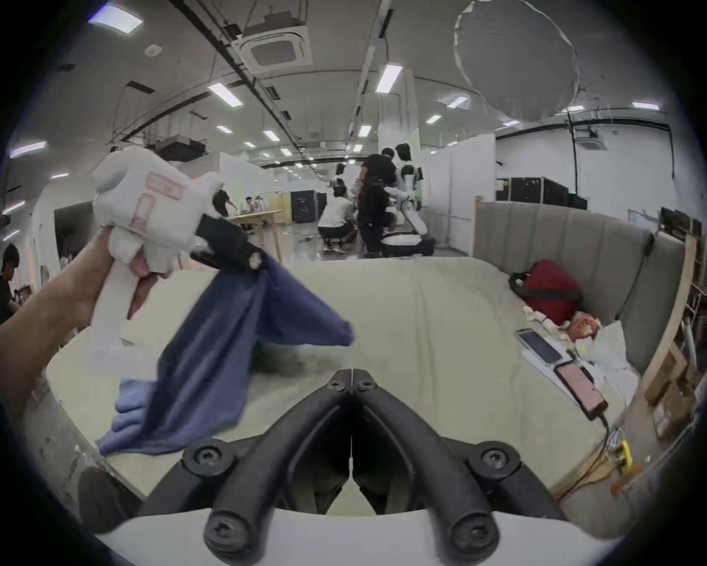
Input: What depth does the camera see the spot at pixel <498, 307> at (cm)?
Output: Approximately 56 centimeters.
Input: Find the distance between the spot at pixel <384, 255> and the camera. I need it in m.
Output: Depth: 2.67 meters.
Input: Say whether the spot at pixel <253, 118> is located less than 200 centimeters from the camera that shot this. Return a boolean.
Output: false
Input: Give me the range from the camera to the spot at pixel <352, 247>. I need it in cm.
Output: That's 348 centimeters.
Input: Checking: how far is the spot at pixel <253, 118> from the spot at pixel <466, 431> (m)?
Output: Around 8.09 meters.
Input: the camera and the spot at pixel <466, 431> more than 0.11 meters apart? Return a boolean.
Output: true
